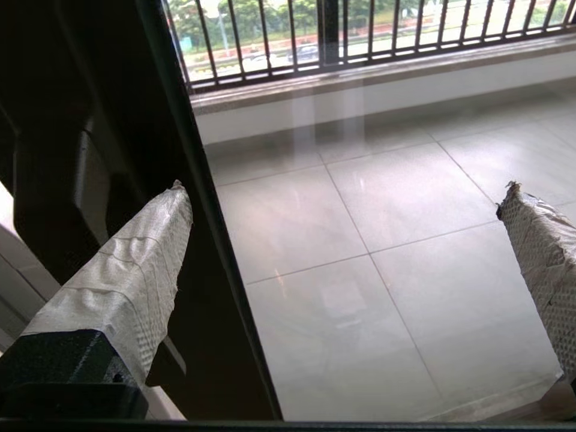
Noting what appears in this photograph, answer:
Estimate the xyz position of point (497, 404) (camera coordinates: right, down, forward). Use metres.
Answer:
(0.568, 0.511, 0.996)

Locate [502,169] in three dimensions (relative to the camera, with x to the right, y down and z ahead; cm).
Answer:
(94.5, -20.5, 164.2)

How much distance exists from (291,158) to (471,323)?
1.077 meters

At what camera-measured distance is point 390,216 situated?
1.560 meters

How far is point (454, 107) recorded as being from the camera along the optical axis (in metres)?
1.972

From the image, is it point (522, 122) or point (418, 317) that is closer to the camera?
point (418, 317)

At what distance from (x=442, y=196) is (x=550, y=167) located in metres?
0.516

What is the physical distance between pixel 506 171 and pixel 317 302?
40.17 inches

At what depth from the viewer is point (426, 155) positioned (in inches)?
69.78

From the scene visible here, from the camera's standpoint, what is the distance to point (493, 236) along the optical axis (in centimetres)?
141.6

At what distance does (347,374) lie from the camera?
117.5 cm

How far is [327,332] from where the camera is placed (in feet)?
4.177

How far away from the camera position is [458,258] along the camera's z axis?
1379 millimetres

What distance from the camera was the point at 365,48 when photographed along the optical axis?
201.5 centimetres

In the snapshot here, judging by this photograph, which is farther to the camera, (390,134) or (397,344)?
(390,134)

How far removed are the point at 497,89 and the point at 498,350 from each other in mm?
1396

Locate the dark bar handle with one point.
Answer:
[50, 198]
